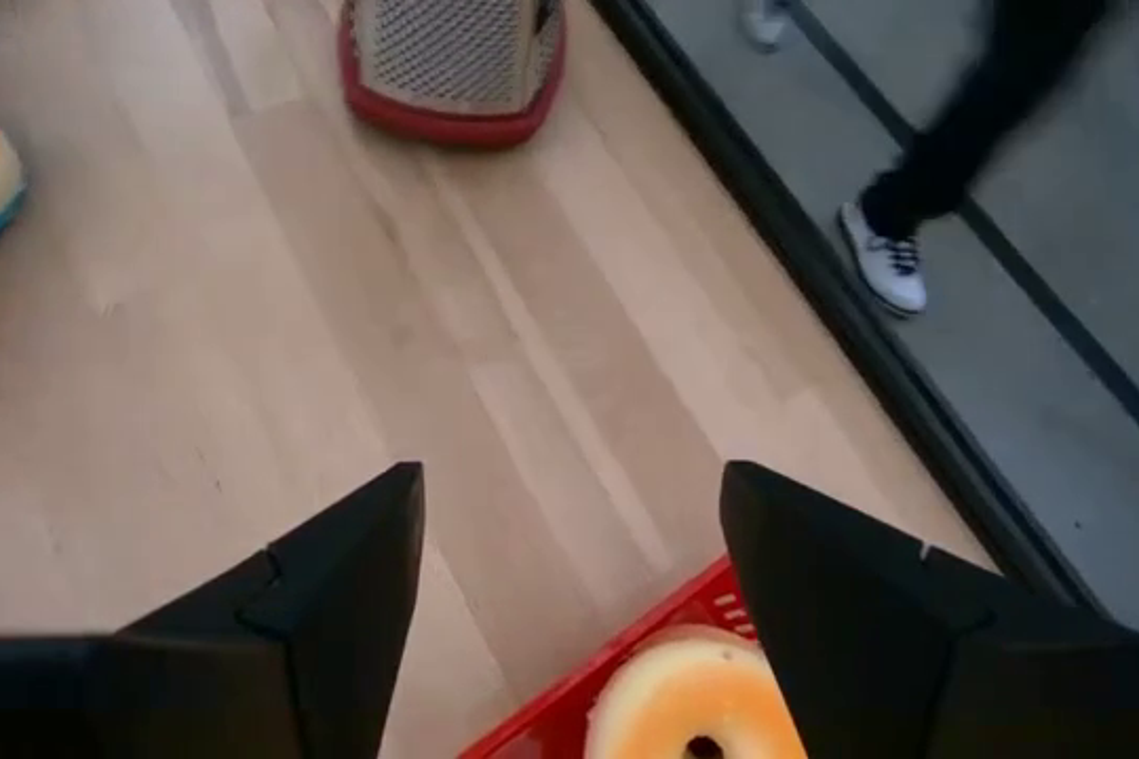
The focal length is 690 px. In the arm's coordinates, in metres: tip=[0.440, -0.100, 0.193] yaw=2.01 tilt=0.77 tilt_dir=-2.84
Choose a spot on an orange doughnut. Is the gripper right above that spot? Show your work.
Orange doughnut: pixel (684, 707)
Going straight down, the gripper lands at: (482, 602)
Error right in the picture ≈ 0.066 m
Error up in the picture ≈ -0.039 m
Picture right, in the arm's axes = (cos(yaw), sin(yaw)) = (cos(2.01), sin(2.01)) = (-0.425, 0.905)
Picture up, in the arm's axes = (-sin(yaw), cos(yaw)) = (-0.905, -0.425)
Move = error right × picture right + error up × picture up = 0.066 × (-0.425, 0.905) + (-0.039) × (-0.905, -0.425) = (0.007, 0.076) m
Goal = tip + move = (0.440, -0.100) + (0.007, 0.076) = (0.447, -0.024) m
Length of the move = √(0.007² + 0.076²) = 0.076 m
Lined up (within 0.02 m)? 0.076 ≥ 0.02, so no
